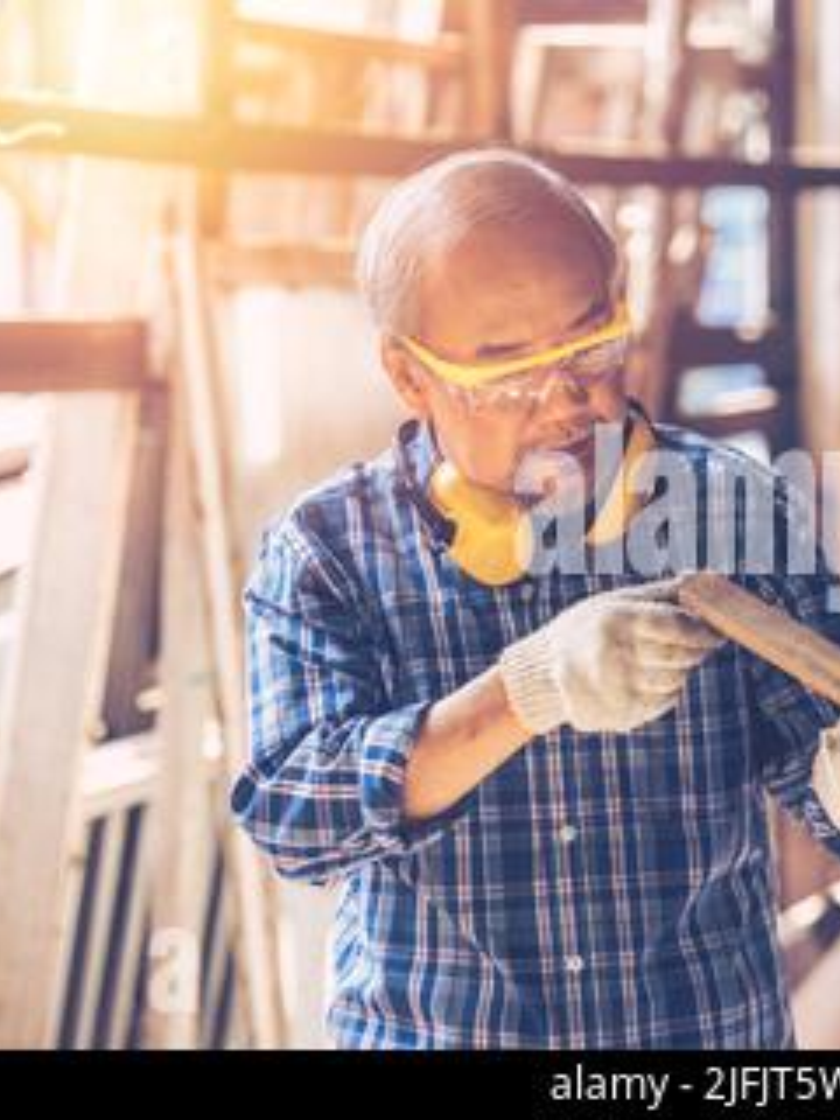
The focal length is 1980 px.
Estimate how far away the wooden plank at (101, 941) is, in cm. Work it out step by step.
Edges: (124, 810), (76, 1048)
True span ≈ 39.9 cm
Apparent span = √((124 - 76)² + (1048 - 810)²) = 243 px
Depth = focal length × true span / apparent span = 1980 × 39.9 / 243 = 325.1 cm
